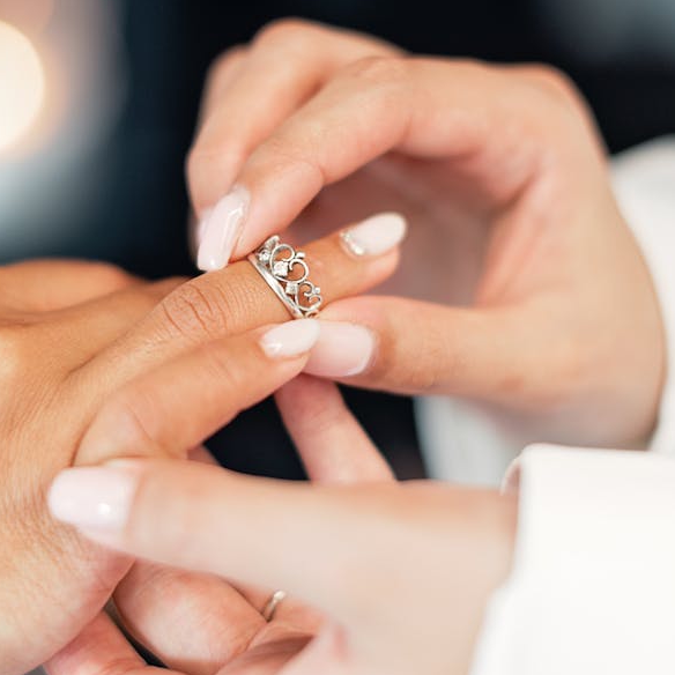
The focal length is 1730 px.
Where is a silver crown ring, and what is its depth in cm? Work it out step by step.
Position in the image: (288, 276)
Opposite edges: (264, 243), (313, 316)
Size in the image = √((313 - 264)² + (316 - 243)²) = 88 px
Physical size ≈ 1.8 cm
Distance = focal length · physical size / size in the image = 1730 · 1.8 / 88 = 35.4 cm
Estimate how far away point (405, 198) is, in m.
0.42
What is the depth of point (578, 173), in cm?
39.1
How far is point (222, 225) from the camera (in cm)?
34.7
